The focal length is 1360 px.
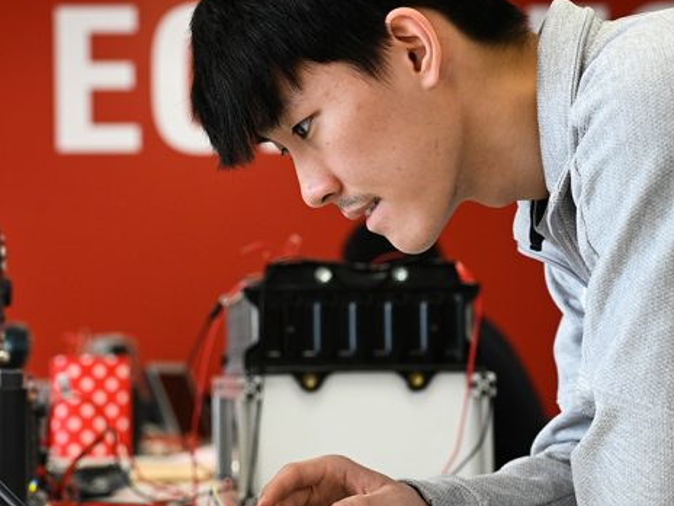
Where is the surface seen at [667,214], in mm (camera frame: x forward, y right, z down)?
(972, 230, -27)

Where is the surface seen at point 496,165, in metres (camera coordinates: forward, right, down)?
(1.23, 0.14, -0.08)

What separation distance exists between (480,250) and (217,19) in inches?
142

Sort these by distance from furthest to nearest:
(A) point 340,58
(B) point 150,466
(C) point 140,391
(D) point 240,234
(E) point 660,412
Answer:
(D) point 240,234
(C) point 140,391
(B) point 150,466
(A) point 340,58
(E) point 660,412

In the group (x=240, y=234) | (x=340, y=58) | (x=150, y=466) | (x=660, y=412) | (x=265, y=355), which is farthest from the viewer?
(x=240, y=234)

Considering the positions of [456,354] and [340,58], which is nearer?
[340,58]

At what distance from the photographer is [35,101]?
459cm

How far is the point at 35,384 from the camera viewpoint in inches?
66.8

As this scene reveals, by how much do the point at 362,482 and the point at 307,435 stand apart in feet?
2.43

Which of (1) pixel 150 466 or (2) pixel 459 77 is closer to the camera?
(2) pixel 459 77

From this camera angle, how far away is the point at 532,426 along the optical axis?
7.81ft

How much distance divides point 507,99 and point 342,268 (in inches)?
30.8

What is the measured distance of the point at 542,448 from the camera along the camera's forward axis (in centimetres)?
132

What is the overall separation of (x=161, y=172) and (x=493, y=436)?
287cm

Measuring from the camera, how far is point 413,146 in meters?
1.18

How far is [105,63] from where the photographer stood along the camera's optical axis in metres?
4.63

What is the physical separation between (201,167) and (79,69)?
54 cm

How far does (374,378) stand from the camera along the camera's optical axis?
6.30 feet

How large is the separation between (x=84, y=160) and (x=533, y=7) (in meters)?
1.62

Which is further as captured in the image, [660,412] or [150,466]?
[150,466]

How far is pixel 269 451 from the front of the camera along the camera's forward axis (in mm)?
1890

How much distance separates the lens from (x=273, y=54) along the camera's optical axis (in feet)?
3.70

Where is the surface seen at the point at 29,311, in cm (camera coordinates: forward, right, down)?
(456, -104, 20)
